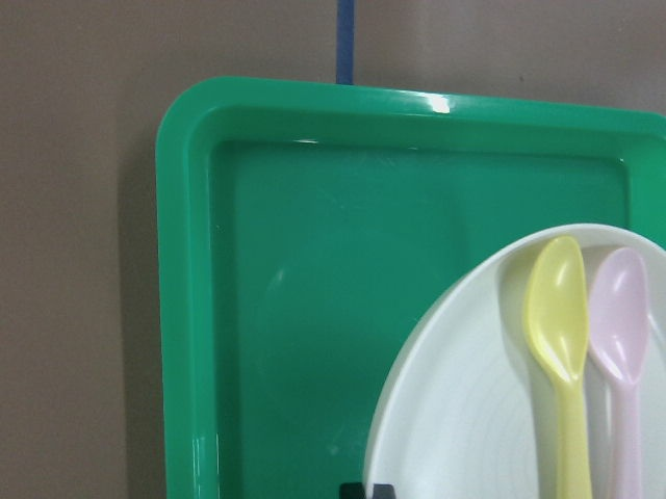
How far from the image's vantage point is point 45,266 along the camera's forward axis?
23.8 centimetres

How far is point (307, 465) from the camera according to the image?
0.871ft

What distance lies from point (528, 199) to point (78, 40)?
26.8 centimetres

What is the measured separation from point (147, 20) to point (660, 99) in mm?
341

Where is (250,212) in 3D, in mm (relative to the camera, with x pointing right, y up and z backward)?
(-44, 21, -257)

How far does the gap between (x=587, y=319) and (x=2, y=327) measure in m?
0.263

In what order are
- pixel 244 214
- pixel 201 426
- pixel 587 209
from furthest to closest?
pixel 587 209 → pixel 244 214 → pixel 201 426

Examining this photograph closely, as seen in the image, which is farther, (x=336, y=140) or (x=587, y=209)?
(x=587, y=209)

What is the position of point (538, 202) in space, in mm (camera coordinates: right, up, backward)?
(130, 32, -308)

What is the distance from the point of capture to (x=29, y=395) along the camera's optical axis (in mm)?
239

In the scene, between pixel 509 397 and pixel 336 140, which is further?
pixel 336 140

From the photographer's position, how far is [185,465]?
8.66 inches

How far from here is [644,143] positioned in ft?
0.993

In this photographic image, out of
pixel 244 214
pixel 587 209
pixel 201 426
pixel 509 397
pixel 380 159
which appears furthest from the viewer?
pixel 587 209

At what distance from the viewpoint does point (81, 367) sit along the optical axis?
244 millimetres

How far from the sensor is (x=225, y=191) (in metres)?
0.253

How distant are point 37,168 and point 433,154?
0.211 metres

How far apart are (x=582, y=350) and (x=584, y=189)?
0.171m

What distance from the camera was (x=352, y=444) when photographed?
272 mm

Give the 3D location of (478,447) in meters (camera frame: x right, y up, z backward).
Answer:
(0.054, -0.073, -0.180)

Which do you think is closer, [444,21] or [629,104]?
[444,21]

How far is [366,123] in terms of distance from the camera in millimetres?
252

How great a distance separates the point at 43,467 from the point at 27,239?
0.376 ft
